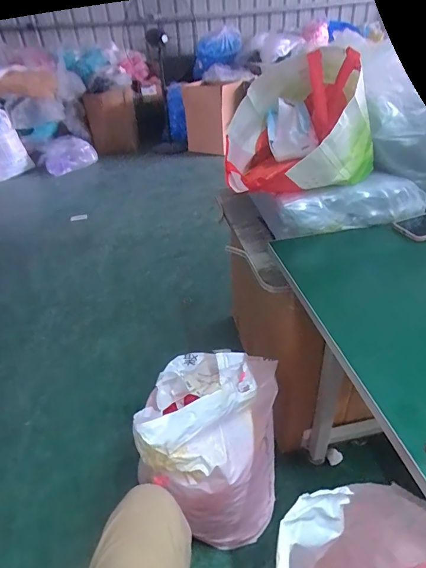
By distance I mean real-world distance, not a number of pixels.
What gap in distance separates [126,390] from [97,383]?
0.183 meters

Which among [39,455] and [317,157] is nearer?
[317,157]

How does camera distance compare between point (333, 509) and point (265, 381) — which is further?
point (265, 381)

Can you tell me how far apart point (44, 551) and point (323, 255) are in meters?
1.135

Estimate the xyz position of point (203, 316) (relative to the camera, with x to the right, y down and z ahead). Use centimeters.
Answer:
(-5.5, 18.6, 210.3)

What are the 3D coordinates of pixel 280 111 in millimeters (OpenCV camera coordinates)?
(152, -391, 842)

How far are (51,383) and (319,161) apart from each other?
1469mm

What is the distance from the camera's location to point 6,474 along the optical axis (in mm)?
1345

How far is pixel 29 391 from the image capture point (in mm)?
1635

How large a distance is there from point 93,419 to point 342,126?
1.310 meters

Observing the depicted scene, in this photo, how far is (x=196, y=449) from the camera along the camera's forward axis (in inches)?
30.07

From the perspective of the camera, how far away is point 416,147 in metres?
0.808

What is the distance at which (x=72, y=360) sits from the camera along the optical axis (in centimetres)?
173.6

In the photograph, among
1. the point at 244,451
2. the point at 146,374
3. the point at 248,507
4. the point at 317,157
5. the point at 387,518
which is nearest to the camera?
the point at 387,518

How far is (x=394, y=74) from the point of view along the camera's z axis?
0.786m

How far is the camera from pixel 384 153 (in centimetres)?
82.8

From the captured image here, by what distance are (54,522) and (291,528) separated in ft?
3.168

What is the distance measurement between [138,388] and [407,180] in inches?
46.02

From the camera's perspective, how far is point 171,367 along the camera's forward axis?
3.384ft

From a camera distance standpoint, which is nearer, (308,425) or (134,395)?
(308,425)

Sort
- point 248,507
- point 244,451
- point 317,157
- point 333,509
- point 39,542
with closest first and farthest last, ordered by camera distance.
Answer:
point 333,509 → point 317,157 → point 244,451 → point 248,507 → point 39,542

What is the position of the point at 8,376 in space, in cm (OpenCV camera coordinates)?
(-96.3, 43.4, 175.2)

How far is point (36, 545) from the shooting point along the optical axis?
1.089 m
